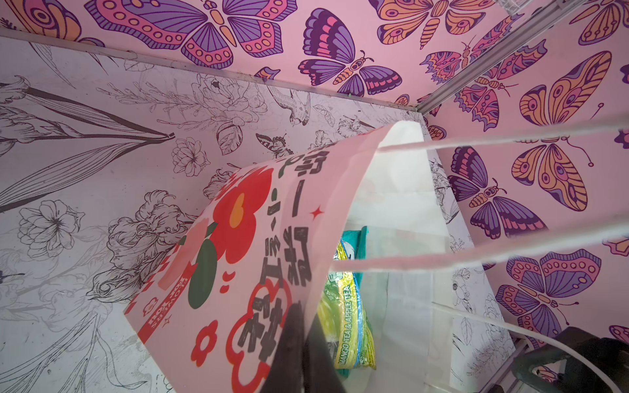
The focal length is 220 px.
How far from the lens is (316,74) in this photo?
0.55 meters

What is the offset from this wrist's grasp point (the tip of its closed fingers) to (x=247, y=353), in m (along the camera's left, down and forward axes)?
(0.023, 0.013, 0.000)

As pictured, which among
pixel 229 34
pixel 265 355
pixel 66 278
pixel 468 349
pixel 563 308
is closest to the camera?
pixel 265 355

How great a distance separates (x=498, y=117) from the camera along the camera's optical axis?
0.65m

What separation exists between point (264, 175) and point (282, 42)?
39.4cm

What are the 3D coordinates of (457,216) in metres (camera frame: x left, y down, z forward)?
(-0.478, 0.070, 0.677)

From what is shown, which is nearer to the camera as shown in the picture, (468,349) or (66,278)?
(66,278)

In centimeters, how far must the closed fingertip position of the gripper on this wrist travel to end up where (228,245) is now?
7.5

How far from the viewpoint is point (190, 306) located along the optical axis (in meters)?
0.14

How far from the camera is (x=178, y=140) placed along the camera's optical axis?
36.3 centimetres

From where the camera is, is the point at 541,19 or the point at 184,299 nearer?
the point at 184,299

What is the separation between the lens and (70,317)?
24.5cm

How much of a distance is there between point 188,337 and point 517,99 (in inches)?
34.66

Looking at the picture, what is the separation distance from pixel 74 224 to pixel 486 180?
94.8cm

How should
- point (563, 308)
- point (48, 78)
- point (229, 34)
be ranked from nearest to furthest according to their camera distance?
point (48, 78), point (229, 34), point (563, 308)

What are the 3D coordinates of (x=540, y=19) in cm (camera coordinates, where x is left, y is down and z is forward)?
(-59.1, -39.9, 54.7)

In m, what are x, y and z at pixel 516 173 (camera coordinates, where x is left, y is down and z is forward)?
(-0.606, -0.049, 0.623)

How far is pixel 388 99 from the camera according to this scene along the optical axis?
73.0cm

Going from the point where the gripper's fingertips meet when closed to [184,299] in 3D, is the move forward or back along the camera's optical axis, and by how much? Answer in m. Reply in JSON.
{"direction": "forward", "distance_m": 0.062}

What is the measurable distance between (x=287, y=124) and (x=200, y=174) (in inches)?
8.25

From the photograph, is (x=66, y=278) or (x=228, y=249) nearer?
(x=228, y=249)

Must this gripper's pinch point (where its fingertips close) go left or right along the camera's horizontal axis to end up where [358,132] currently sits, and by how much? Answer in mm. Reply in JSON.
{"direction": "right", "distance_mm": 149}

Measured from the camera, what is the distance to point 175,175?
34.3cm

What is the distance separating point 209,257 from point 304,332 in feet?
0.36

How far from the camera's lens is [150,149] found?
339mm

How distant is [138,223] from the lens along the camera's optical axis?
11.86 inches

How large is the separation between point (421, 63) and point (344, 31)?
0.29 meters
